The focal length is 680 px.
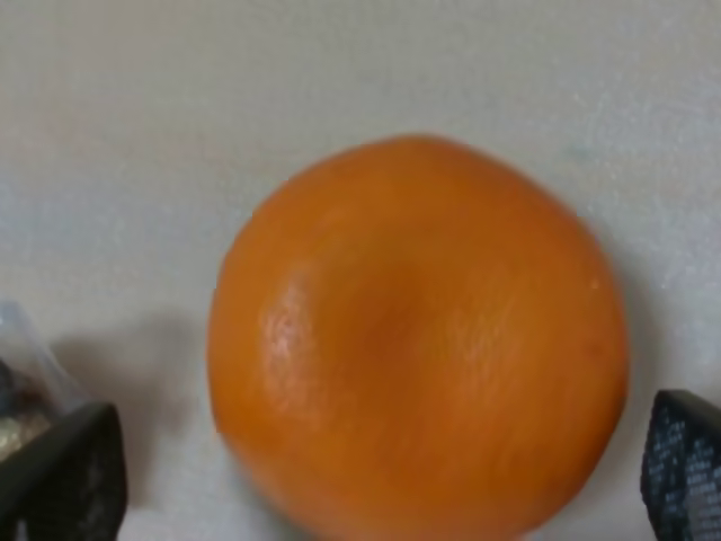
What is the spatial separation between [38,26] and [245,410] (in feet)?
0.36

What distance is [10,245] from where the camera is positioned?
162 millimetres

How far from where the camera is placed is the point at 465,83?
0.17 meters

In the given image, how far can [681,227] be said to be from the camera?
168 millimetres

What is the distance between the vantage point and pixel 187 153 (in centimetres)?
16.5

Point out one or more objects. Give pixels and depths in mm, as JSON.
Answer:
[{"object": "ball", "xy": [417, 339], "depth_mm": 115}]

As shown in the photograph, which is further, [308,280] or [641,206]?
[641,206]

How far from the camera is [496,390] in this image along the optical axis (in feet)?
0.37

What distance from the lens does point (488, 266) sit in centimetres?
11.7

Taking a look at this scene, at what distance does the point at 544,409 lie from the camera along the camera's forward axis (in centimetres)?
11.4

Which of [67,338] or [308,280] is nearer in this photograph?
[308,280]

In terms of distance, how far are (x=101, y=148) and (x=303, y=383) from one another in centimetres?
8.7

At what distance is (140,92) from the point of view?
16.5 centimetres

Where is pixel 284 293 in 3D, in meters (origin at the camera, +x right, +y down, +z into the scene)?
(-0.013, 0.004, 0.116)

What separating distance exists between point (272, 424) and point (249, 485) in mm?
52

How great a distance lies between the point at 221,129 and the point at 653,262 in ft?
0.36

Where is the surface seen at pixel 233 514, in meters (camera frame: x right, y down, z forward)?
(-0.030, 0.056, 0.160)
